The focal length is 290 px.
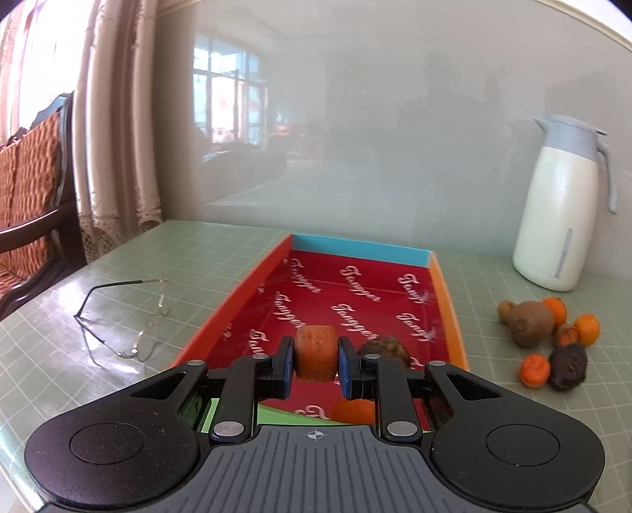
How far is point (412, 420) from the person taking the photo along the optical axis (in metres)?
0.06

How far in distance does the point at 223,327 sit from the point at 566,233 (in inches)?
17.81

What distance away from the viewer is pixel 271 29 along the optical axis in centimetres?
42.3

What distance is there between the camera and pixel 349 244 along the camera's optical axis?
0.34 meters

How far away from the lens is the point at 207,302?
1.030ft

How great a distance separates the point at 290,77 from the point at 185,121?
0.849 feet

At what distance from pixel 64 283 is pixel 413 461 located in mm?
481

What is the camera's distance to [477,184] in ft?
1.47

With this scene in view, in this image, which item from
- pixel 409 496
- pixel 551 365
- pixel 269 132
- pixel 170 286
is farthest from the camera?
pixel 269 132

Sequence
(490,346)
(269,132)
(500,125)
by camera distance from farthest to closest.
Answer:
1. (269,132)
2. (500,125)
3. (490,346)

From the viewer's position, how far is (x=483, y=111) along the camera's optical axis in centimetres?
39.2

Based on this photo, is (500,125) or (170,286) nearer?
(170,286)

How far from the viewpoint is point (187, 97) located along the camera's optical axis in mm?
523

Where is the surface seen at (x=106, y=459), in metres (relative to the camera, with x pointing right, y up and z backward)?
(-0.043, -0.039, -0.041)

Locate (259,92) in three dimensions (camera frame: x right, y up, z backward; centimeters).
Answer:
(-10.7, 34.8, -48.7)

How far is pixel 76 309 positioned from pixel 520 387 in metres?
0.48

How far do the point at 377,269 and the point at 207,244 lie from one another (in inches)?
11.14

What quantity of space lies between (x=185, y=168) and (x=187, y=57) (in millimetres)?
269

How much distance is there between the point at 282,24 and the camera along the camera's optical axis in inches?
16.28

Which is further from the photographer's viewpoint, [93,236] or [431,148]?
[93,236]

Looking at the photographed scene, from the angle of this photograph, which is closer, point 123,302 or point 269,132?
point 123,302

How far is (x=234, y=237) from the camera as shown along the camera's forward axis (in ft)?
1.62

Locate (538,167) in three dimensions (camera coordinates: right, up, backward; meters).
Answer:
(0.339, 0.160, -0.332)
